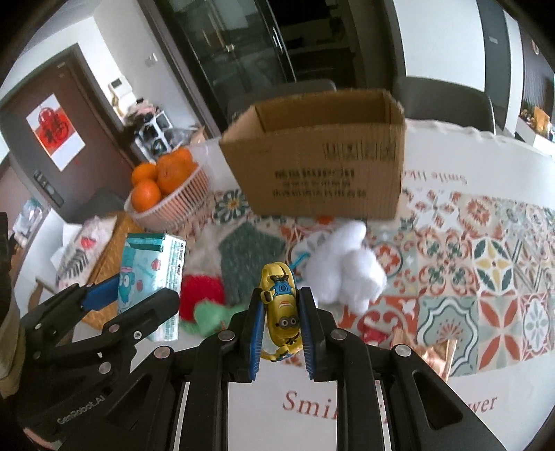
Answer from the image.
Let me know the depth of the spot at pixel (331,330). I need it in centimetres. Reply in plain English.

The z-distance from the camera to the spot at pixel (331,330) is 8.1 cm.

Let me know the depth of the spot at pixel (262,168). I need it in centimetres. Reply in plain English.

The z-distance from the camera to the spot at pixel (262,168) is 27.1 cm.

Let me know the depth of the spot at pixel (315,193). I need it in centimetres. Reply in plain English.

The z-distance from the camera to the spot at pixel (315,193) is 28.6 cm.

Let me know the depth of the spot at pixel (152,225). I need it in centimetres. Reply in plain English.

The z-distance from the camera to the spot at pixel (152,225) is 41.9 cm.

